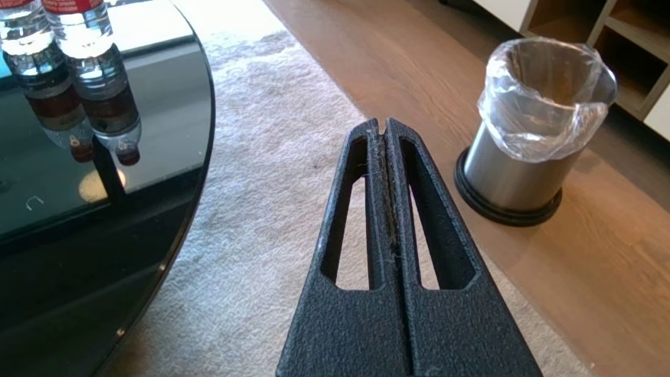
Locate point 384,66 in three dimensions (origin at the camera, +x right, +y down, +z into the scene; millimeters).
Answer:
(134, -332, 1350)

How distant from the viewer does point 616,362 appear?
2.797 ft

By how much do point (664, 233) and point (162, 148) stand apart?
102.3cm

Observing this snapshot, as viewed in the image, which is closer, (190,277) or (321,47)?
(190,277)

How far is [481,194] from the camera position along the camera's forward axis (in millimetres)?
1040

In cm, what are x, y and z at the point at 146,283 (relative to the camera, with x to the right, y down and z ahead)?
(-15.0, 7.5, 40.1)

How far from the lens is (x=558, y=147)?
77.7 cm

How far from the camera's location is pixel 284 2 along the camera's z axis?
1.520 m

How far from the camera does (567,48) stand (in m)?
0.908

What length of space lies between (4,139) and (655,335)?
1028 millimetres

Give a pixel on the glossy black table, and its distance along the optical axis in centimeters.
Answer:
(171,78), 56.3 centimeters

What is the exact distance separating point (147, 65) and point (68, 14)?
9.4 cm

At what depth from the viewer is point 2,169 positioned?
46.7 centimetres

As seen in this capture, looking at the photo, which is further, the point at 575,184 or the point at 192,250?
the point at 575,184

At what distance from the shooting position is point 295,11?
4.918 feet

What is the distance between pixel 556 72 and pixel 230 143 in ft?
2.257

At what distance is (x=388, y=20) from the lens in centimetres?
150.2

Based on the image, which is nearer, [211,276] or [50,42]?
[50,42]
